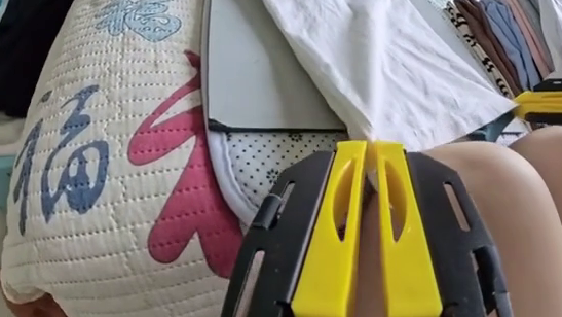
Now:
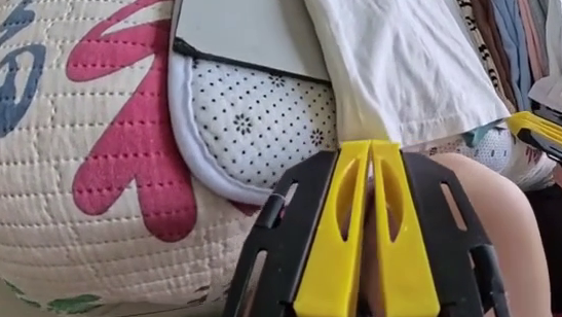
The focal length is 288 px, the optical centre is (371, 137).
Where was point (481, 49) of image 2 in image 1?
[484, 62]
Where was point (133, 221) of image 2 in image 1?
[199, 264]
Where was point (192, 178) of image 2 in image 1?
[241, 224]
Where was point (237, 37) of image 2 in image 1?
[257, 109]
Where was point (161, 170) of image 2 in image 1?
[216, 221]
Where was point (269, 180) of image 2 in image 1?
hidden
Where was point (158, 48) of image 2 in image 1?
[197, 130]
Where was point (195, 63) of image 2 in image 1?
[228, 136]
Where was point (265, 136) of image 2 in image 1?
hidden
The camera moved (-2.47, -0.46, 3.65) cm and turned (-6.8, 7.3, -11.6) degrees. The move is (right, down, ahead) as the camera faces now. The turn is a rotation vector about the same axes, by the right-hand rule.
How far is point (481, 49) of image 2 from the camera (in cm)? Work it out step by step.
Match in image 1: (484, 62)
Lens distortion: too large to triangulate
Depth ≈ 58.8 cm
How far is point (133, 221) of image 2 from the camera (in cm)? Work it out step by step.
Match in image 1: (199, 264)
Lens distortion: too large to triangulate
Depth ≈ 11.5 cm
